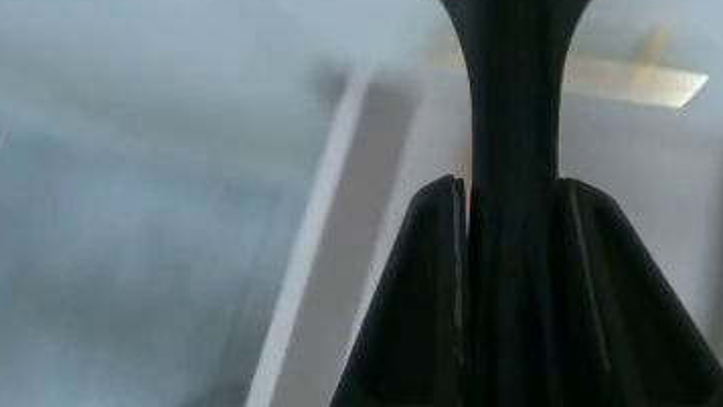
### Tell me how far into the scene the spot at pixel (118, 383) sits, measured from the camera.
44.4 in.

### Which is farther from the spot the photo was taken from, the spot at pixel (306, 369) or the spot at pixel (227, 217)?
The spot at pixel (227, 217).

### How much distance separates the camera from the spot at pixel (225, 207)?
44.8 in.

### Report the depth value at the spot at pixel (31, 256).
48.8 in.

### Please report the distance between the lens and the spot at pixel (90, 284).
46.8 in.

